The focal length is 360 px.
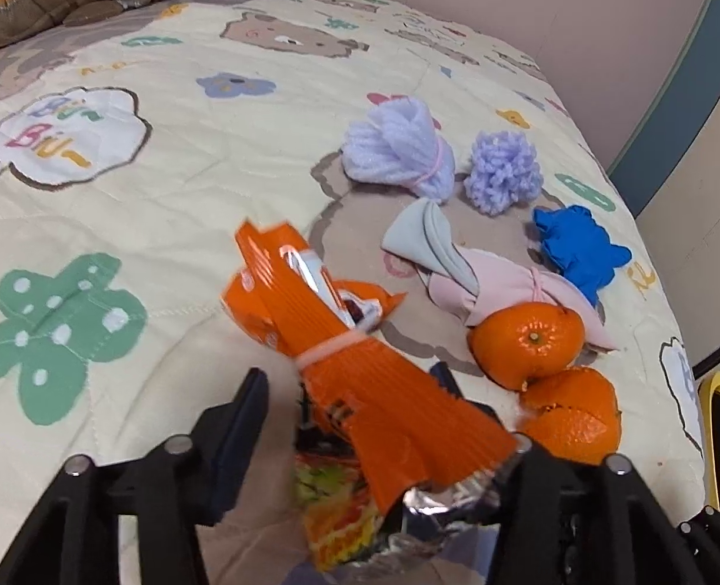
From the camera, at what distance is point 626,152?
4.295 feet

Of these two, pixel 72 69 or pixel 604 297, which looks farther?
pixel 72 69

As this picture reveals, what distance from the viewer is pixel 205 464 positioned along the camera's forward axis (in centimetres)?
7.0

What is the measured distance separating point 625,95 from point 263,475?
74.42 inches

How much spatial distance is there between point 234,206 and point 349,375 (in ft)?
0.476

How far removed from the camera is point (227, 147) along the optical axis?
0.230 m

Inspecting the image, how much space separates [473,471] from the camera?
66 millimetres

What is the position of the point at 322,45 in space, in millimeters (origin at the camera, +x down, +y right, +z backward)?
(-369, -54, -447)

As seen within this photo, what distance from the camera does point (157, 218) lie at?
175mm

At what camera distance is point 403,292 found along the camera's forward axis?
0.190 metres

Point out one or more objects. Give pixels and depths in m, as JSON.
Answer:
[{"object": "orange snack wrapper", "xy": [341, 350], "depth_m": 0.098}]

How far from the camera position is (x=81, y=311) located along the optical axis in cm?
12.5

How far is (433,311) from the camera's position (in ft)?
0.617

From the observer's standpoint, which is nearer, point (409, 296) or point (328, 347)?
point (328, 347)

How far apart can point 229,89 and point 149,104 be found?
78mm

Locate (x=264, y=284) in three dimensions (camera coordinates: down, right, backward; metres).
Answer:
(-0.002, -0.032, -0.117)

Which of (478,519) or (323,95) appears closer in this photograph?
(478,519)

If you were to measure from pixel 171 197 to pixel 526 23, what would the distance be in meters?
1.620
